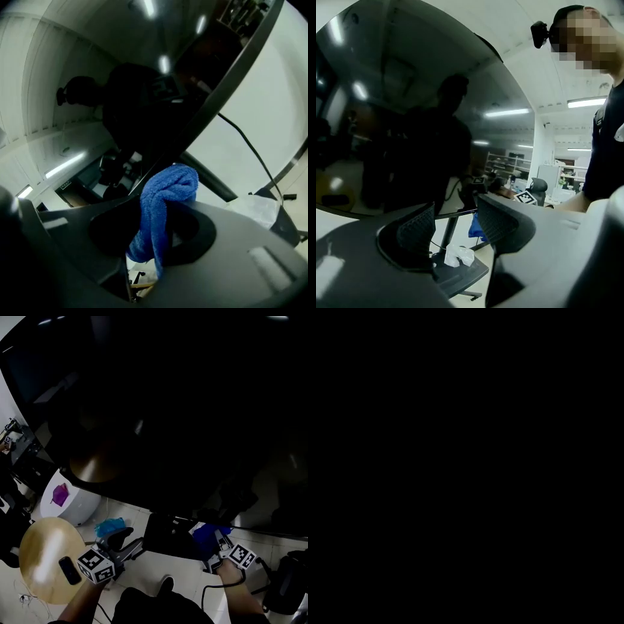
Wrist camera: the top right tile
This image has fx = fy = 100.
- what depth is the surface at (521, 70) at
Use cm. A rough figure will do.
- 135 cm
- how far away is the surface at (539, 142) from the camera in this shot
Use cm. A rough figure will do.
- 232 cm
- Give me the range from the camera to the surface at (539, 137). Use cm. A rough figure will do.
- 236 cm
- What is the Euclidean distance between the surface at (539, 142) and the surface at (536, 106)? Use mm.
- 917 mm
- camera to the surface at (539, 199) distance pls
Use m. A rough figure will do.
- 1.12 m
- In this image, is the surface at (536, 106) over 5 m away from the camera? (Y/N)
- N
